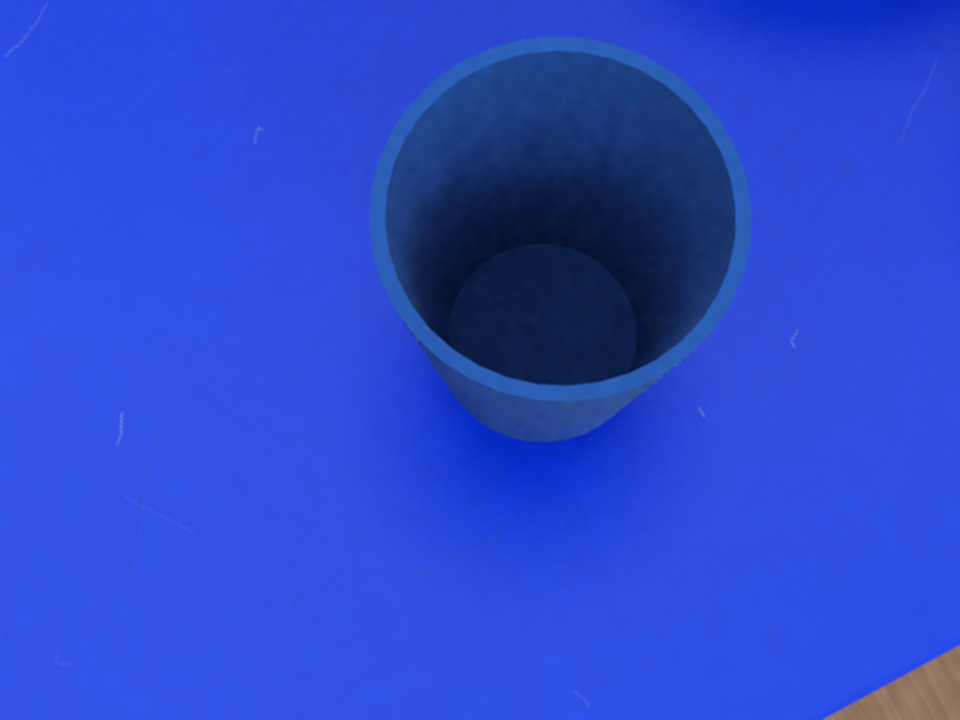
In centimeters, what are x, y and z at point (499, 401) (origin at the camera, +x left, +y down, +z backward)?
(-0.4, 0.8, -36.4)

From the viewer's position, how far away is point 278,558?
0.433 metres

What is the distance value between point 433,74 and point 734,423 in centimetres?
11.4

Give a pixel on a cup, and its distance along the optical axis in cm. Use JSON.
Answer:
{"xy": [558, 230], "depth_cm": 43.9}

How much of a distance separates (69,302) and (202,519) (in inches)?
2.47

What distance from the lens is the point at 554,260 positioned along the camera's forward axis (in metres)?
0.446

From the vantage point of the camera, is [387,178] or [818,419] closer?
[387,178]

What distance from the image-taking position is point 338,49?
0.463 m

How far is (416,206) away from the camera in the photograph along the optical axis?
14.98 inches

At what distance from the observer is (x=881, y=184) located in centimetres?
45.5

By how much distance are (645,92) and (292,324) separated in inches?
4.75

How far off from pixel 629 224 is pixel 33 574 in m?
0.160

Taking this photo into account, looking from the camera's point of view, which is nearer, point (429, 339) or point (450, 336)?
point (429, 339)

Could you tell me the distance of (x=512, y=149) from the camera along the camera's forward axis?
15.62 inches

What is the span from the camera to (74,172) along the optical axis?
455 mm

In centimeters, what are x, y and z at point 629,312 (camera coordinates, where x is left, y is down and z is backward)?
(-3.6, -1.1, -44.3)

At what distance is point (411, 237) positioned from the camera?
38.2cm

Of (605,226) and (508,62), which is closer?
(508,62)
